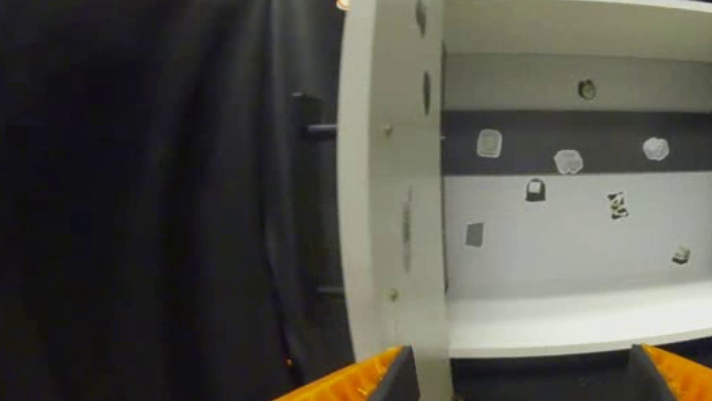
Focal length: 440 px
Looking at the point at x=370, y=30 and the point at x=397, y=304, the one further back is the point at x=397, y=304.
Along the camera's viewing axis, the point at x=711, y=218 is 57 cm out.
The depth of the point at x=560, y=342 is 42 cm.
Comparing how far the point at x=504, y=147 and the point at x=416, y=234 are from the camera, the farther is the point at x=504, y=147.
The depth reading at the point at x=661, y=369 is 11 cm.
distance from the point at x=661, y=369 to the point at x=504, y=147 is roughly 60 cm
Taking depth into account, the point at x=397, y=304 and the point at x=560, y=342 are 29 cm apart.
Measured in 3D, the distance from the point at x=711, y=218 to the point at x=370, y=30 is 74 cm.
